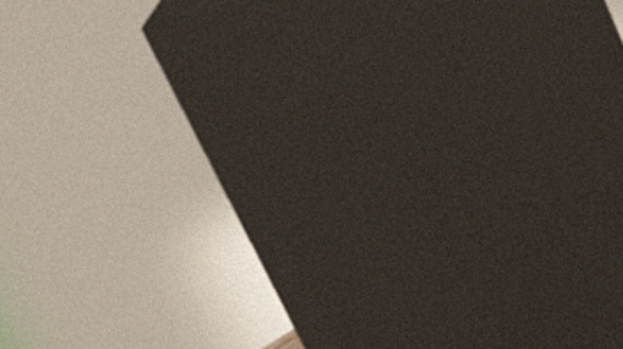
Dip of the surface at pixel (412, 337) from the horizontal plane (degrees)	90 degrees
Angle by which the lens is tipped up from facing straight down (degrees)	87 degrees
